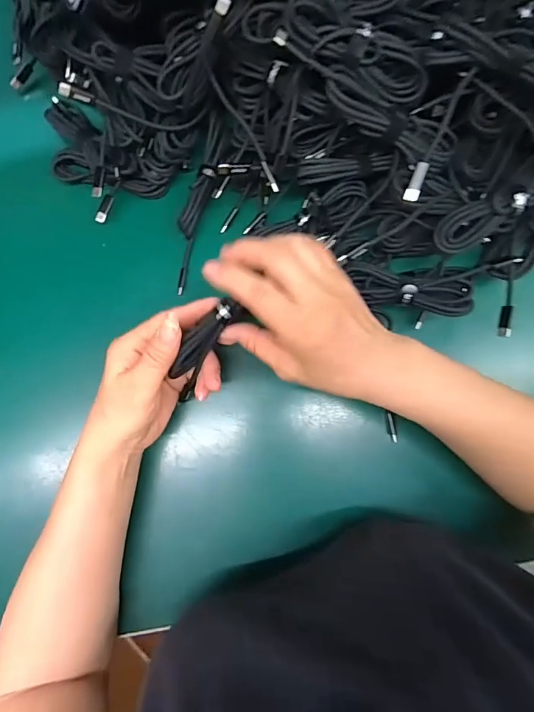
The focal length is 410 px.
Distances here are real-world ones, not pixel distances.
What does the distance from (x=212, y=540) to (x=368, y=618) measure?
182 millimetres

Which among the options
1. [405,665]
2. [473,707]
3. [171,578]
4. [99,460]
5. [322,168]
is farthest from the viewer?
[171,578]

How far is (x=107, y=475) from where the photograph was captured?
30.0 centimetres

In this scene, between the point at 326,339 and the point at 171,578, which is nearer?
the point at 326,339

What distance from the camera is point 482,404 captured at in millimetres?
284

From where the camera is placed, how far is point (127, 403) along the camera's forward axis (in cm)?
27.3

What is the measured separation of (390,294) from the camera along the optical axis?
14.04 inches

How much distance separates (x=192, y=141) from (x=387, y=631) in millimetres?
395

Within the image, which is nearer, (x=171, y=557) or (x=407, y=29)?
(x=407, y=29)

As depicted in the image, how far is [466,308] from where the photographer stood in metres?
0.35

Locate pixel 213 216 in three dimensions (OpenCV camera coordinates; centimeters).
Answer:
(-5.5, -13.6, 39.6)

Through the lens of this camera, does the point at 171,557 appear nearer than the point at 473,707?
No

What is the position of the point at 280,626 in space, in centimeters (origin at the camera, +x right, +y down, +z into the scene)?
(0.7, 16.9, 26.6)

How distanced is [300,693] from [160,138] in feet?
1.33

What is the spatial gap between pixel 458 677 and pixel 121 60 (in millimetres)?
454

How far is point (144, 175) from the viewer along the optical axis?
375 mm

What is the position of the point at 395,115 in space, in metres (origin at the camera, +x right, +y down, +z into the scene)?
(0.093, -0.178, 0.309)

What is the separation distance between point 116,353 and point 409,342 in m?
0.20

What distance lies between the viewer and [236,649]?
0.844 ft

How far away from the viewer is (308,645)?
0.25 m

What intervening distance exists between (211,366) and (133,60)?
26.1cm

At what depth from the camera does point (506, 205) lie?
1.025ft

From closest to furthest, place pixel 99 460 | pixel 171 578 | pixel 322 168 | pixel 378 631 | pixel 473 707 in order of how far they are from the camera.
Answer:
pixel 473 707 → pixel 378 631 → pixel 99 460 → pixel 322 168 → pixel 171 578
